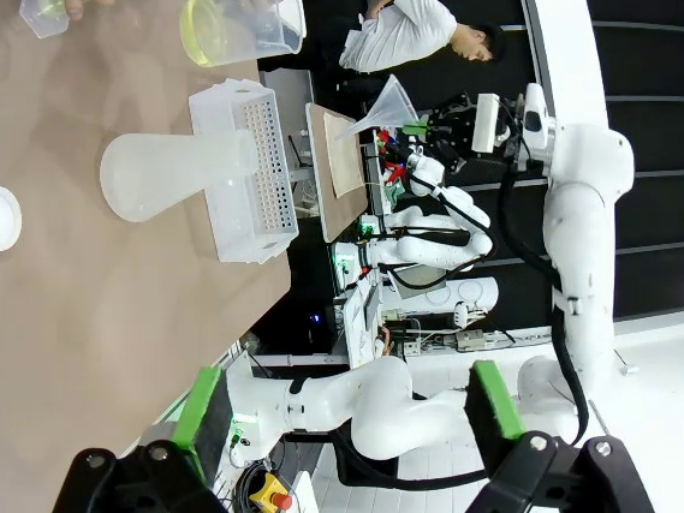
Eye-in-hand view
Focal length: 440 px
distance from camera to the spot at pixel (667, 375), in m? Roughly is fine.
3.4
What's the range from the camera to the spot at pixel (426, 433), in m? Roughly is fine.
0.7
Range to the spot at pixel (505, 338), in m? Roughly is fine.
4.6
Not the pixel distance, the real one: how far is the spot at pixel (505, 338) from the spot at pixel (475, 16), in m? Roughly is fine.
3.8
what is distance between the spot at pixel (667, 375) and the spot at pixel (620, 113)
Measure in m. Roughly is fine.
2.9
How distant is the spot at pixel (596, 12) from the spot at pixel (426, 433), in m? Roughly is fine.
5.0
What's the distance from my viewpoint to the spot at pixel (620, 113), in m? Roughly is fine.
3.9
